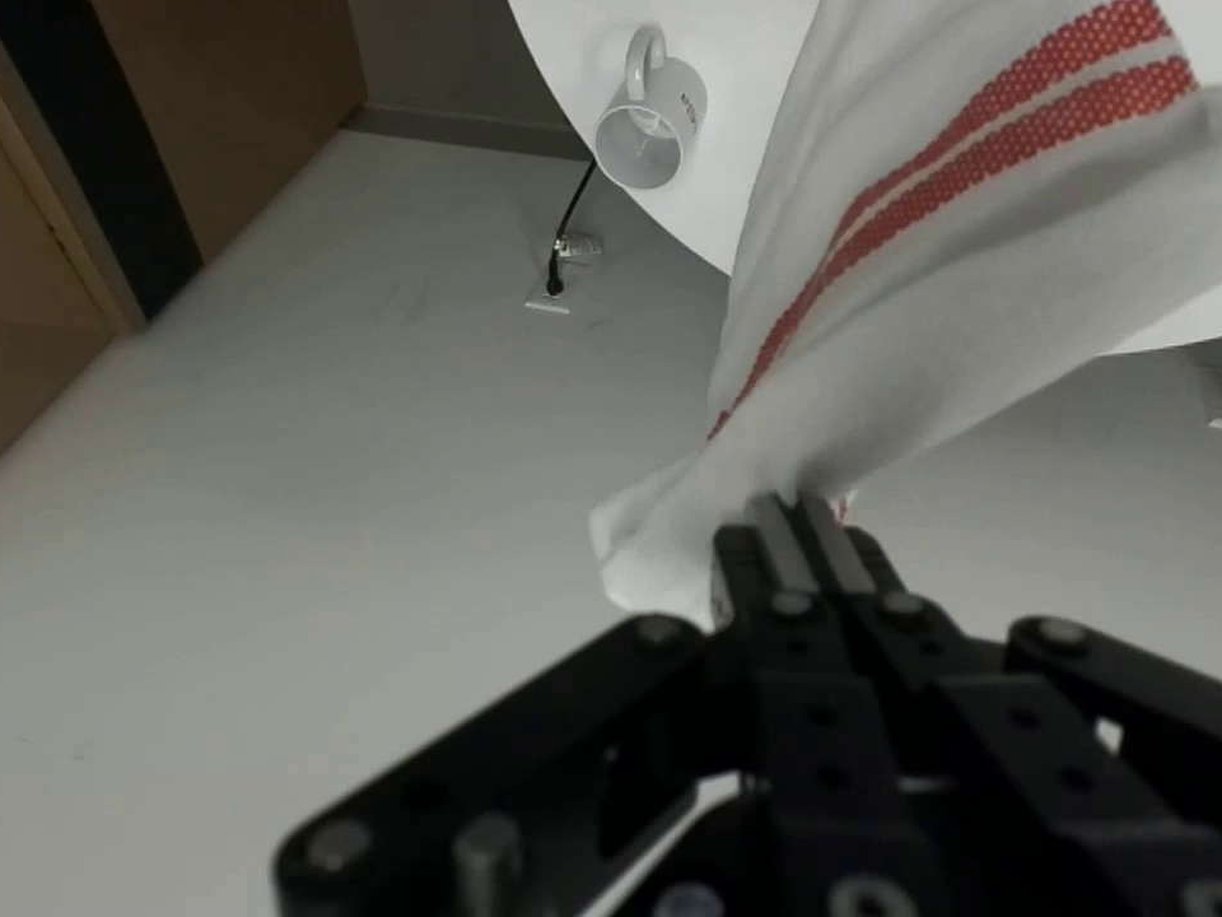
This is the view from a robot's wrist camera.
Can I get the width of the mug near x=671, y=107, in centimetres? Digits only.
7.9
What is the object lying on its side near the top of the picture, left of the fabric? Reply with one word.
Mug
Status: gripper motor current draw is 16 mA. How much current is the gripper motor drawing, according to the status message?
The gripper motor is drawing 16 mA.
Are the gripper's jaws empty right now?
No, they're holding fabric.
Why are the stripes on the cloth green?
They're red, not green.
